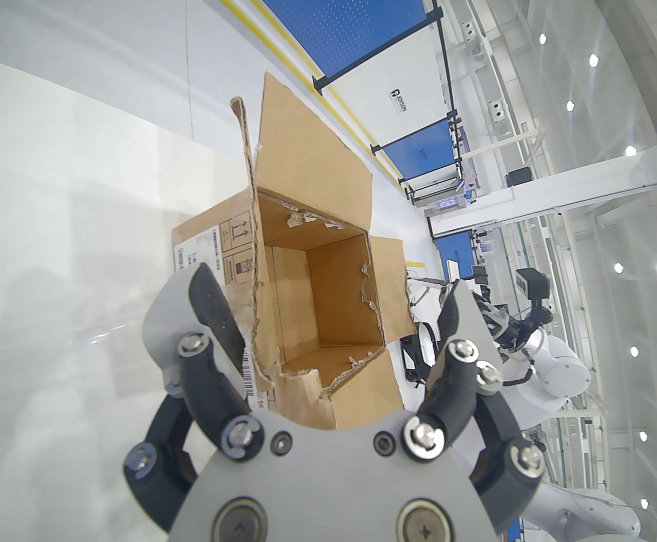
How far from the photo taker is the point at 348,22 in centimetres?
174.5

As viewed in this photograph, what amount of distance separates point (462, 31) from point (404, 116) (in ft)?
10.441

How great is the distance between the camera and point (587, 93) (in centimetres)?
387.3

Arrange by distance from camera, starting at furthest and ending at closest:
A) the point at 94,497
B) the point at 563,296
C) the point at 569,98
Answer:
the point at 563,296 > the point at 569,98 > the point at 94,497

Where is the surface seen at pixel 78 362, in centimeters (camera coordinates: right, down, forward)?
(-24.7, 8.8, 22.0)

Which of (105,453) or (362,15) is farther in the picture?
(362,15)

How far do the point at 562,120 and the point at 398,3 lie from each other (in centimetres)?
489.5

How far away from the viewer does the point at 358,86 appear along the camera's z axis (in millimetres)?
2404

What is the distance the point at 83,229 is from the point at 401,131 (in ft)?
11.858

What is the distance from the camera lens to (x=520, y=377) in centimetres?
43.8

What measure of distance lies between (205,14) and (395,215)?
3.351 m

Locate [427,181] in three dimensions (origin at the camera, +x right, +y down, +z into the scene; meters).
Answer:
(1.805, -1.734, 4.727)

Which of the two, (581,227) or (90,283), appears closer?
(90,283)

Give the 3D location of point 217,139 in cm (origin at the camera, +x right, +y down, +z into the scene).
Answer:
(-56.7, -64.3, 116.7)

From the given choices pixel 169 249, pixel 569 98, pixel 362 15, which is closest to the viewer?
pixel 169 249

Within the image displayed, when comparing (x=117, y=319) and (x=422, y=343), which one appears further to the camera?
(x=422, y=343)

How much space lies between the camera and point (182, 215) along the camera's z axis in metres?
0.344

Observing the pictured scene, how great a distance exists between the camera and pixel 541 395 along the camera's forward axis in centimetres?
41.4

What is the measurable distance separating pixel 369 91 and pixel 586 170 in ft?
14.412

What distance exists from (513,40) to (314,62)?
523.8cm

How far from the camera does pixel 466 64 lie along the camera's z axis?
431.8 centimetres

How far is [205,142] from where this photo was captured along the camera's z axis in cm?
109.6

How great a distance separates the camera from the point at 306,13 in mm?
1654
